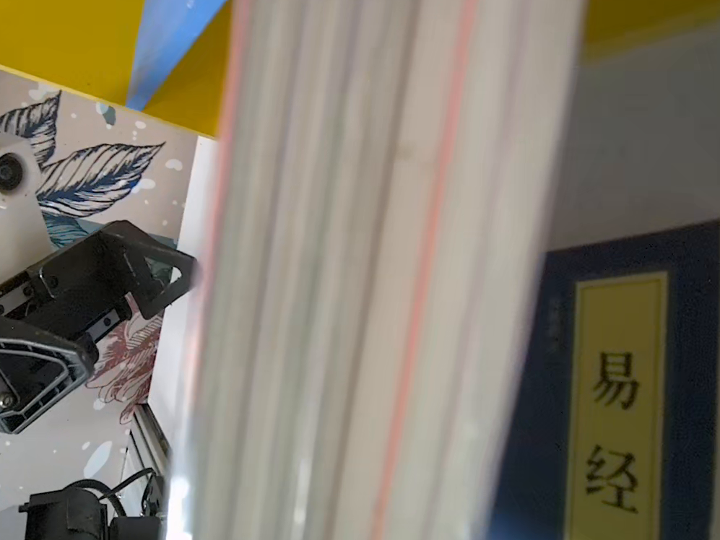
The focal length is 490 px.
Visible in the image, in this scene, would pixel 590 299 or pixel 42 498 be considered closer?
pixel 590 299

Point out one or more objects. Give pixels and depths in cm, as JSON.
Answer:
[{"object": "yellow label", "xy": [635, 424], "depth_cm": 16.6}]

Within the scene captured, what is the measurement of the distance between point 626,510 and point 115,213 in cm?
74.9

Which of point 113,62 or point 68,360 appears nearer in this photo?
point 68,360

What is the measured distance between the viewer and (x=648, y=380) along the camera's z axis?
6.50 inches

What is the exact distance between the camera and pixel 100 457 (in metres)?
0.74

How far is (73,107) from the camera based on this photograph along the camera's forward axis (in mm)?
680

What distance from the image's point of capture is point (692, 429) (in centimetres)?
15.3

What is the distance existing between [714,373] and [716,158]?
0.224 feet

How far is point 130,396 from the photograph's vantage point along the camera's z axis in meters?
0.76

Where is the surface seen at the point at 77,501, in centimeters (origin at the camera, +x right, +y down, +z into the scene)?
(-28.8, 22.2, 44.8)

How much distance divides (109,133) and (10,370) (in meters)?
0.58

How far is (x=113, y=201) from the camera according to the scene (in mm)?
722

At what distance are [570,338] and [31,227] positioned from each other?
0.28m

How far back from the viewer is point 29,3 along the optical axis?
0.32m

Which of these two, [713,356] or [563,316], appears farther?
[563,316]

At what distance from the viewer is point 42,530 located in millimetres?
411

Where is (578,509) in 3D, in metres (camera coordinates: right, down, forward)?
(0.070, 0.074, 0.173)
